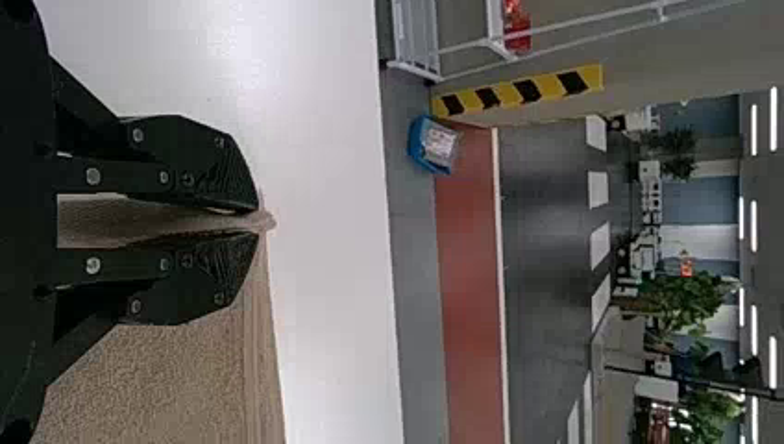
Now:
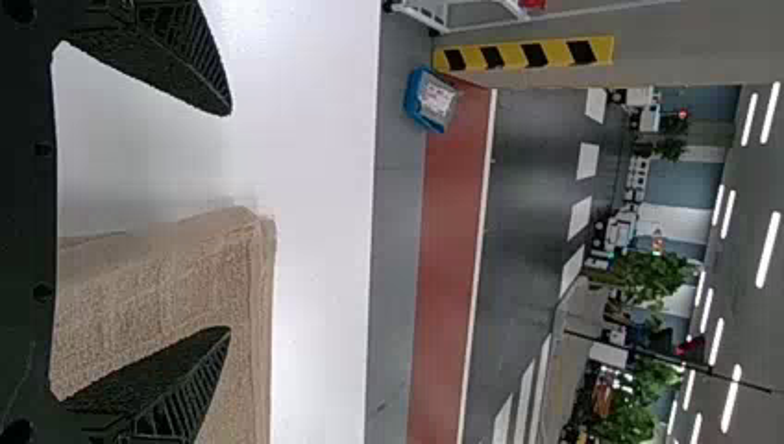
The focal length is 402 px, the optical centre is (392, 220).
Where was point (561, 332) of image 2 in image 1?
[601, 368]
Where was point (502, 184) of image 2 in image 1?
[514, 220]
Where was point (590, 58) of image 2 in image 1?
[582, 86]
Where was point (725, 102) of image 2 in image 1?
[726, 116]
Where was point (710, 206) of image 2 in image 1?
[734, 220]
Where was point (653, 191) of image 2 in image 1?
[671, 212]
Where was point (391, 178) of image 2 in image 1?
[404, 224]
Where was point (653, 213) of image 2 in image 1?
[675, 234]
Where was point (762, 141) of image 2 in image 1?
[772, 149]
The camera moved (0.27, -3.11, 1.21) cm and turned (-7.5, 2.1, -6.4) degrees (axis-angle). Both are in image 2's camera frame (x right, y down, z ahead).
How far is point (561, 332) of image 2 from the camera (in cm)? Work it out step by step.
Same point in image 1: (601, 368)
Lens distortion: small
Without the rotation = (601, 368) rotated by (7.5, -2.1, 6.4) degrees = (561, 329)
Shift in y = 329 - 332 = -3 px, too small to triangulate
Depth: about 615.2 cm
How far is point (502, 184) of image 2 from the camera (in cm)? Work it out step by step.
Same point in image 1: (514, 220)
Lens distortion: small
Without the rotation = (514, 220) rotated by (7.5, -2.1, 6.4) degrees = (501, 180)
Shift in y = 180 - 184 = -4 px, too small to triangulate
Depth: about 316.7 cm
